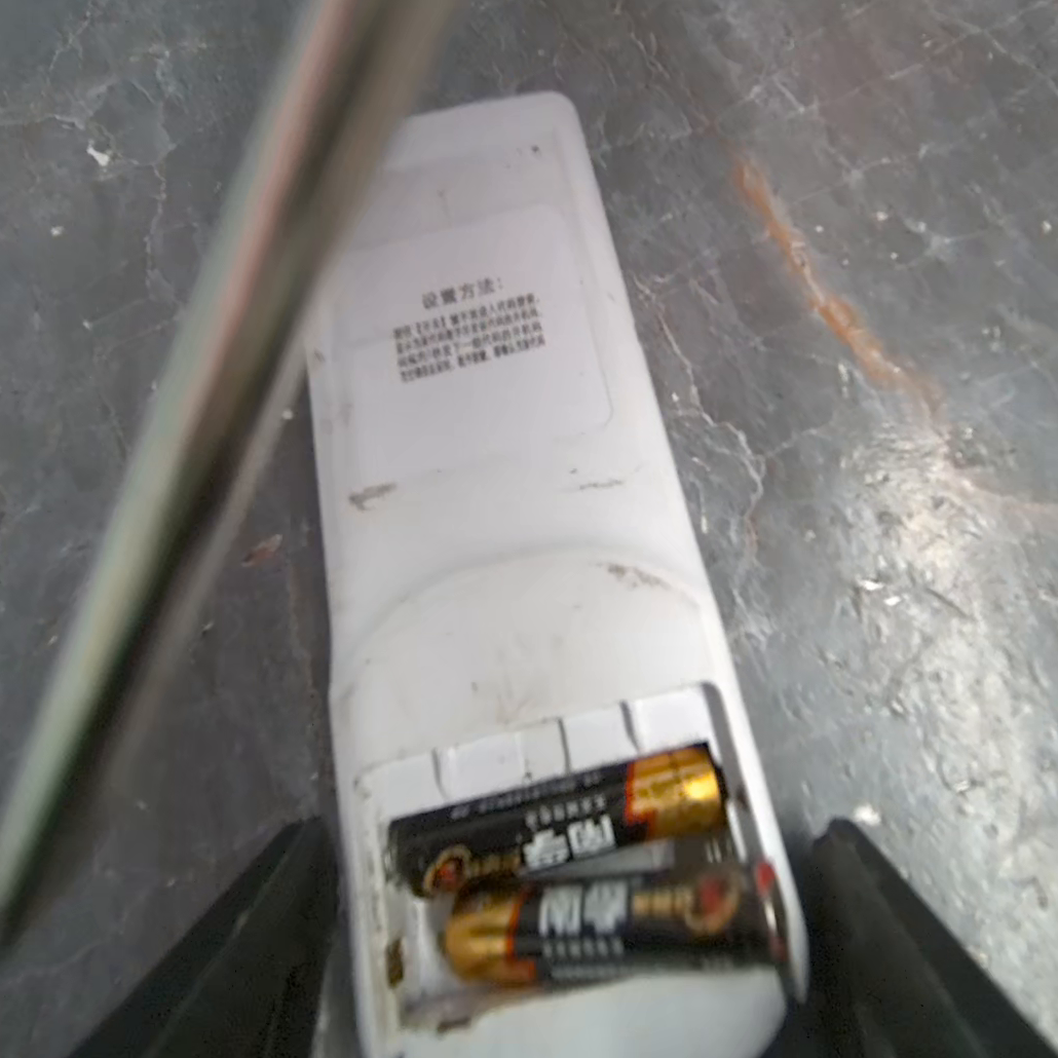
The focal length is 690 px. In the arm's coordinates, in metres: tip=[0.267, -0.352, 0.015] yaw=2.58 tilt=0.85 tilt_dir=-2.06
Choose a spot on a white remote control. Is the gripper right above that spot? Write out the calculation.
White remote control: at (484, 474)
Going straight down, the gripper lands at: (559, 871)
Error right in the picture: about -0.011 m
Error up in the picture: about 0.051 m
Picture right, in the arm's axes = (cos(yaw), sin(yaw)) = (cos(2.58), sin(2.58)) = (-0.846, 0.533)
Picture up, in the arm's axes = (-sin(yaw), cos(yaw)) = (-0.533, -0.846)
Move = error right * picture right + error up * picture up = -0.011 * (-0.846, 0.533) + 0.051 * (-0.533, -0.846) = (-0.018, -0.049) m
Goal = tip + move = (0.267, -0.352) + (-0.018, -0.049) = (0.249, -0.401) m
Distance to move = sqrt((-0.018)^2 + (-0.049)^2) = 0.052 m
Lined up (within 0.02 m)? 0.052 >= 0.02, so no
